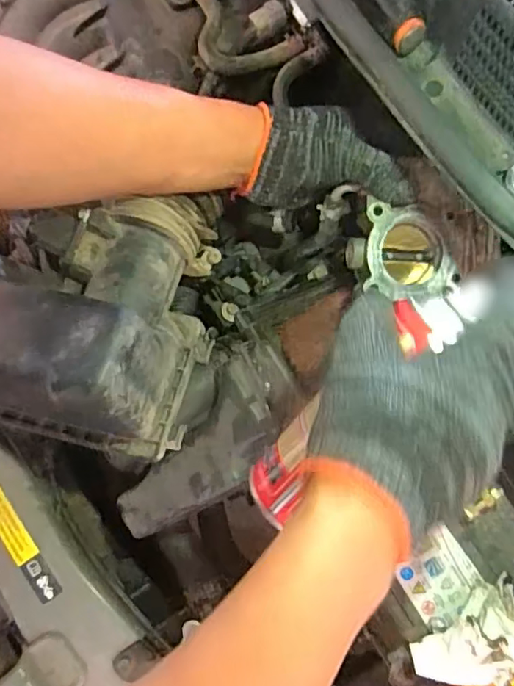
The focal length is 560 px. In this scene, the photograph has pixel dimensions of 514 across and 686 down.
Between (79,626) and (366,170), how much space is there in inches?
16.68

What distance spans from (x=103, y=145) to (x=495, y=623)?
402 millimetres

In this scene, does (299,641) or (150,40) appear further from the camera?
(150,40)

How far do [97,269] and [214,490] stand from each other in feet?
0.63

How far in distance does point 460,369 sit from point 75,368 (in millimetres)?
232

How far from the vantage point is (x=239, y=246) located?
0.54m

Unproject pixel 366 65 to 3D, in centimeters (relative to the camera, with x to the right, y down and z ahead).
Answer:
(7.3, -18.5, 38.6)

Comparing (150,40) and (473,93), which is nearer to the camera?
(473,93)

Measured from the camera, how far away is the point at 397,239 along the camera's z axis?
0.46m

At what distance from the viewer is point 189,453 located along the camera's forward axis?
450 mm

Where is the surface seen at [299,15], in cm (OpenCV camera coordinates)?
(3.7, -27.7, 49.4)

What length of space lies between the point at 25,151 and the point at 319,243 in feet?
0.79

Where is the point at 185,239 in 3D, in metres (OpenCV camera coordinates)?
(-0.054, -0.078, 0.433)

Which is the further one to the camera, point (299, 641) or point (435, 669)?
point (435, 669)

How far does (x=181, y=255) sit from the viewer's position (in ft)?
1.43

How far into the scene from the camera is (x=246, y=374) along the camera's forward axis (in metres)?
0.44

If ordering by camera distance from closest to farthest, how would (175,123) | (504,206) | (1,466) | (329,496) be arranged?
(329,496)
(504,206)
(175,123)
(1,466)

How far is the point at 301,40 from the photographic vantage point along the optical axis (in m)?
0.49

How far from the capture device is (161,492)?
46.0cm

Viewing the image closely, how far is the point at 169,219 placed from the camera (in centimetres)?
42.5

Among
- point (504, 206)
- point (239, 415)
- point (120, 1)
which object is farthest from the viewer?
point (120, 1)

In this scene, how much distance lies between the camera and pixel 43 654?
17.18 inches

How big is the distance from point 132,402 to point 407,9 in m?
0.33
